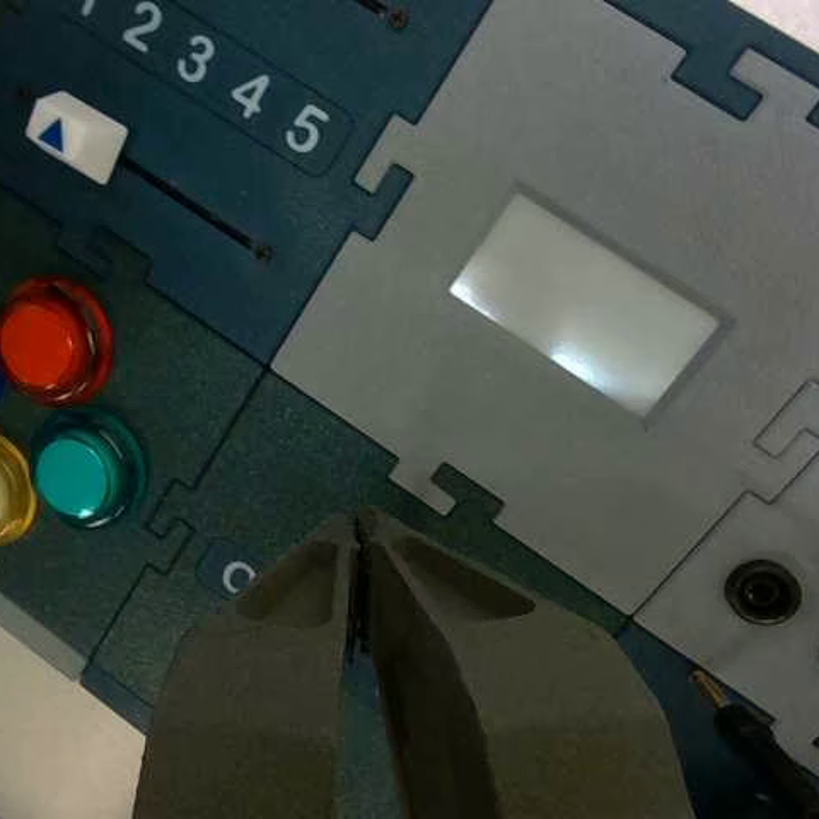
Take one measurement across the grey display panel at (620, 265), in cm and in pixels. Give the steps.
Real size ≈ 9.9 cm
Opposite edges: (468, 475), (770, 61)
Size in the image = √((770 - 468)² + (475 - 61)²) = 512 px
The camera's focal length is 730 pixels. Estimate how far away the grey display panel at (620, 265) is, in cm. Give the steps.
Depth = focal length · real size / size in the image = 730 · 9.9 / 512 = 14.1 cm
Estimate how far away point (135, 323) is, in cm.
17.7
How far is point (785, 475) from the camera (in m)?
0.147
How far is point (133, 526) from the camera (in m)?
0.188
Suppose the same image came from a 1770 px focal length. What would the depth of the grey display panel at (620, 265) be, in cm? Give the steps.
Depth = focal length · real size / size in the image = 1770 · 9.9 / 512 = 34.2 cm
